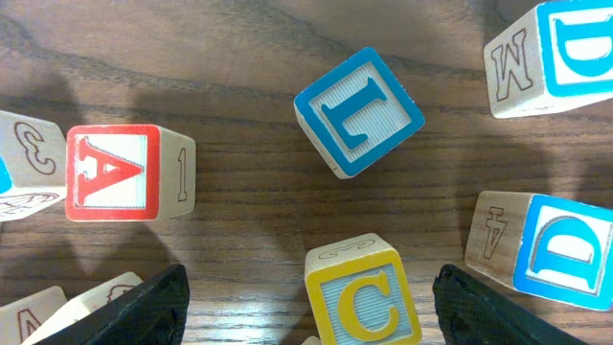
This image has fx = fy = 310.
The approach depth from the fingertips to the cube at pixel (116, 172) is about 1.3 centimetres.
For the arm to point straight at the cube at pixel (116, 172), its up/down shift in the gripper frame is 3.1 centimetres up.
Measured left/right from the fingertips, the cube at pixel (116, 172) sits 5.7 centimetres to the left.
